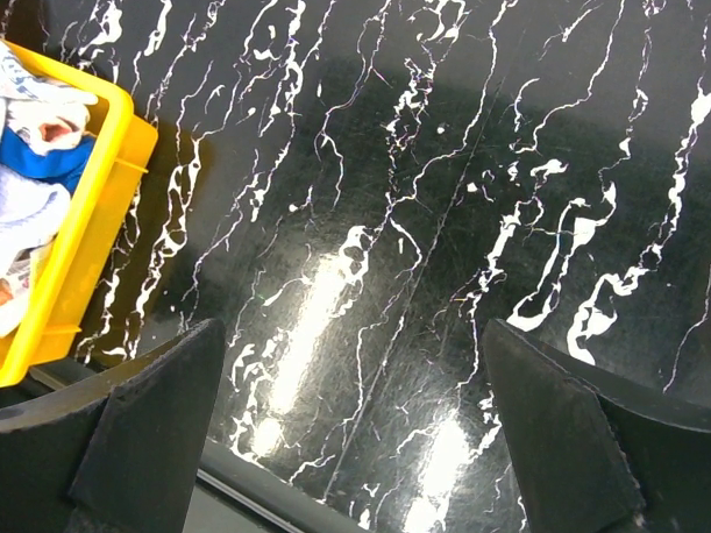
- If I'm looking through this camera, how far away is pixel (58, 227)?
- 0.339 m
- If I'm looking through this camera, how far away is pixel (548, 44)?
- 0.318 m
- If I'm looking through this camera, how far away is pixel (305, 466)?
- 0.341 m
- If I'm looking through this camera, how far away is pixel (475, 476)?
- 0.310 m
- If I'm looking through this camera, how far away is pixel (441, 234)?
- 0.328 m
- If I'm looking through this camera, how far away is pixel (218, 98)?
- 0.383 m
